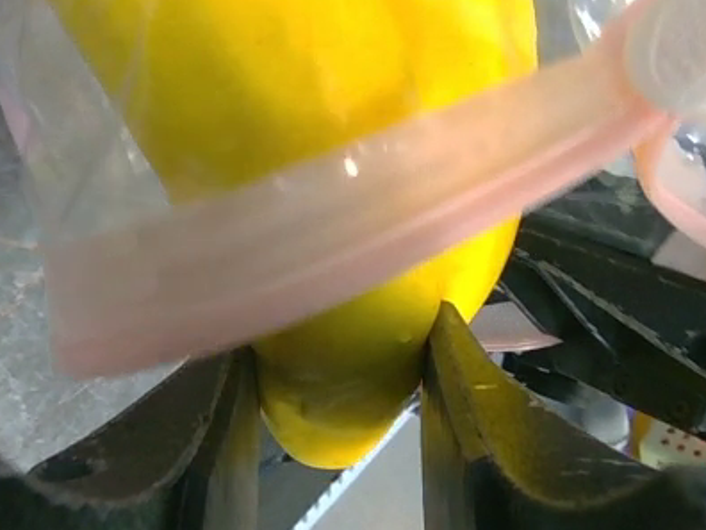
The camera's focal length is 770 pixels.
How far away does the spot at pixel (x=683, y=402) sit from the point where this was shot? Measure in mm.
Around 178 mm.

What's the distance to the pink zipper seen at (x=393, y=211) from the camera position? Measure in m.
Around 0.113 m.

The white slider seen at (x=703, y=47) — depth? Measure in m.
Around 0.127 m.

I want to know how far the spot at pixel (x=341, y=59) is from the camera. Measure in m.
Around 0.106 m.

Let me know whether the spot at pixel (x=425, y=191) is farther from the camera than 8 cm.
Yep.

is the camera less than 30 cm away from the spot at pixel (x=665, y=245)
Yep.

